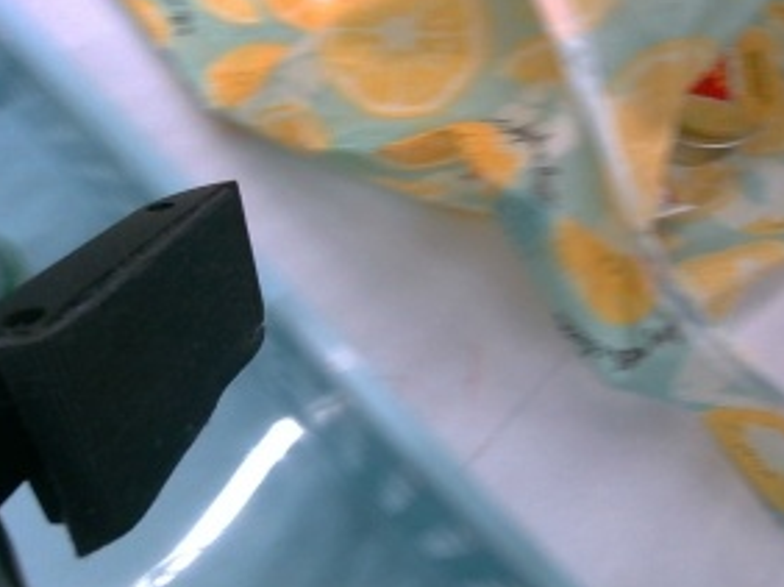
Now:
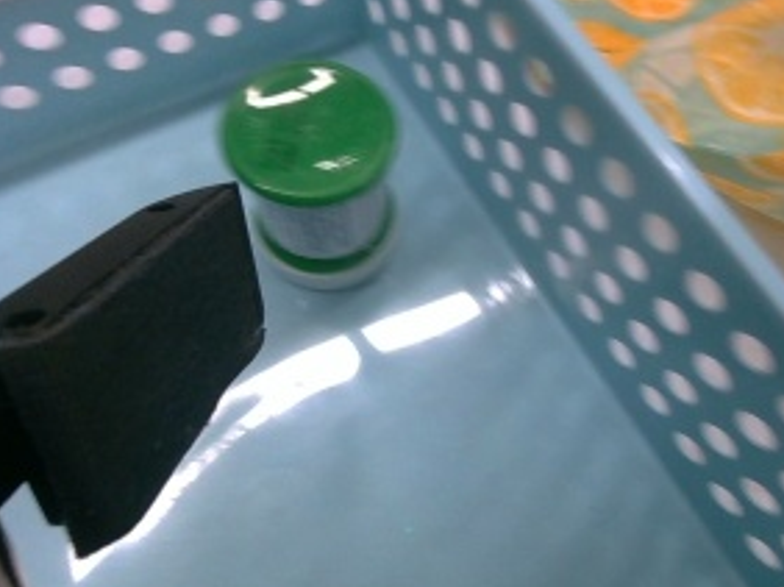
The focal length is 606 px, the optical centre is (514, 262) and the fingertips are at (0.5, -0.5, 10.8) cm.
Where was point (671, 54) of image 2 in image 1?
[295, 63]
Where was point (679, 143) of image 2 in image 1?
[320, 149]
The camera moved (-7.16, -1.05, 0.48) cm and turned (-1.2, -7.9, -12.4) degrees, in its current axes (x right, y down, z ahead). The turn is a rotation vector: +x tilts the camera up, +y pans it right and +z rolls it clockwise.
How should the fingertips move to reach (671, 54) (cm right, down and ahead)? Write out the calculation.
Match in image 1: (295, 63)
Lens distortion: small
Without the rotation = (295, 63) rotated by (1.2, 7.9, 12.4) degrees = (431, 23)
Shift in x = 431 - 671 = -240 px
Pixels from centre = 431 - 514 = -83 px
Depth = (focal length * move right - pixels from centre * move ahead) / shift = (606 * (-7.16) - (-83) * 0.48) / (-240) = (-4338.96 - (-39.84)) / (-240) = -4299.12 / (-240) = 17.9 cm
Right of the camera = (x - centre x) * depth / focal length = (671 - 514) * 17.9 / 606 = 4.6 cm
Down from the camera = (y - centre y) * depth / focal length = (54 - 262) * 17.9 / 606 = -6.1 cm
Offset = (right, down, depth) - fingertips = (4.6, -6.1, 17.9) - (0.5, -0.5, 10.8) = (4.1, -5.6, 7.1) cm
Between the fingers? no
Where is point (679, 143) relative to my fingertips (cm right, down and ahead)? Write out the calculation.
Match in image 1: (320, 149)
Lens distortion: small
Without the rotation = (320, 149) rotated by (1.2, 7.9, 12.4) degrees = (436, 110)
Shift in x = 436 - 679 = -243 px
Pixels from centre = 436 - 514 = -78 px
Depth = (focal length * move right - pixels from centre * move ahead) / shift = (606 * (-7.16) - (-78) * 0.48) / (-243) = (-4338.96 - (-37.44)) / (-243) = -4301.52 / (-243) = 17.7 cm
Right of the camera = (x - centre x) * depth / focal length = (679 - 514) * 17.7 / 606 = 4.8 cm
Down from the camera = (y - centre y) * depth / focal length = (143 - 262) * 17.7 / 606 = -3.5 cm
Offset = (right, down, depth) - fingertips = (4.8, -3.5, 17.7) - (0.5, -0.5, 10.8) = (4.3, -3.0, 6.9) cm
Between the fingers? no
